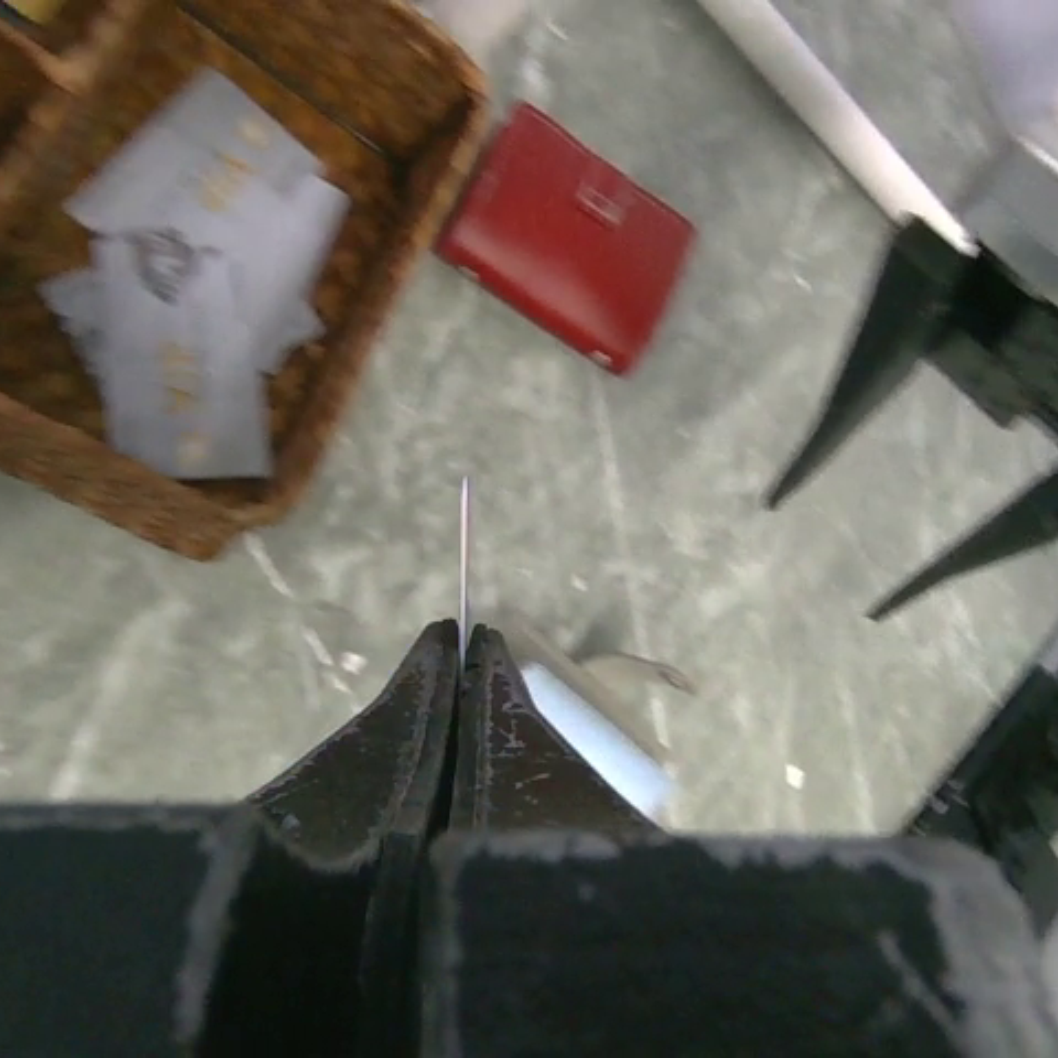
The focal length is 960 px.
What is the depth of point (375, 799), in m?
0.081
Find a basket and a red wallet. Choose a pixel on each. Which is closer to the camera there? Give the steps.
Basket: pixel (314, 60), depth ~ 36.3 cm
Red wallet: pixel (567, 241), depth ~ 41.0 cm
Compare the depths: 36.3 < 41.0
Closer to the camera: basket
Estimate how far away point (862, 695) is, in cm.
51.3
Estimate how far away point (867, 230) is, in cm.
55.8
